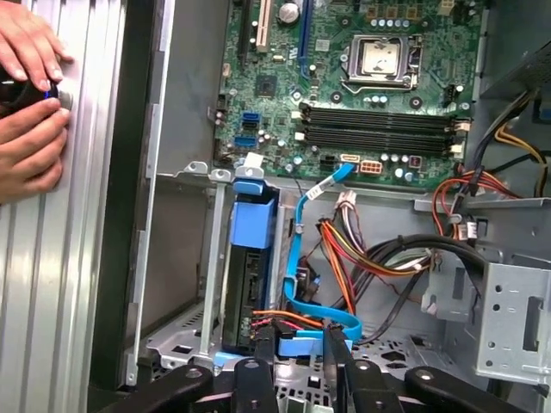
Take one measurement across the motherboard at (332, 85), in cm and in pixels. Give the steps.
Actual span ≈ 24.7 cm
Edges: (222, 77), (473, 97)
Span in pixels = sqrt((473 - 222)^2 + (97 - 77)^2) = 252 px
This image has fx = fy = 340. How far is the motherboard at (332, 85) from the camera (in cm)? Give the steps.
Depth = focal length * actual span / span in pixels = 340 * 24.7 / 252 = 33.3 cm
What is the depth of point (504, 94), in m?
0.311
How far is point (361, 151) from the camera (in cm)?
33.2
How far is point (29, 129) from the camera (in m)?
0.368
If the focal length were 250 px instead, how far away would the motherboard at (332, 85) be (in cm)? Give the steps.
Depth = focal length * actual span / span in pixels = 250 * 24.7 / 252 = 24.5 cm
